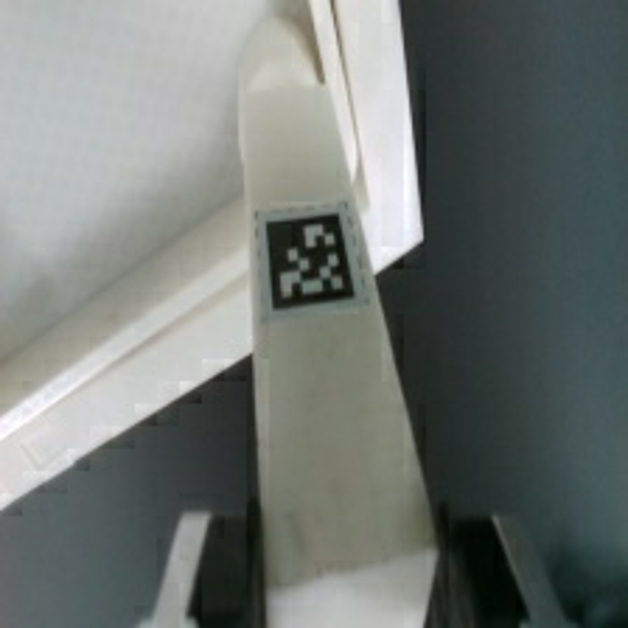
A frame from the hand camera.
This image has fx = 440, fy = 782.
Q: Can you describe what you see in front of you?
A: A long, pale, tapered piece extends away from between my gripper's fingers. Its far end overlaps the corner of a white panel with a raised rim. The surface around them is dark grey.
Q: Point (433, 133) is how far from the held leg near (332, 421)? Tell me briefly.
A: Roughly 15.2cm.
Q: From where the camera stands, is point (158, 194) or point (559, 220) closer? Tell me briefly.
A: Point (158, 194) is in front.
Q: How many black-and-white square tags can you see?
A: You can see one black-and-white square tag.
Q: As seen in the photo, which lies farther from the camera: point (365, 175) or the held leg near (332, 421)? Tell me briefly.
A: Point (365, 175) sits farther back.
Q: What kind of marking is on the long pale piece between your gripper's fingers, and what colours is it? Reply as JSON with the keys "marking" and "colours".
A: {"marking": "square fiducial tag with a blocky pattern", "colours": ["black", "white"]}
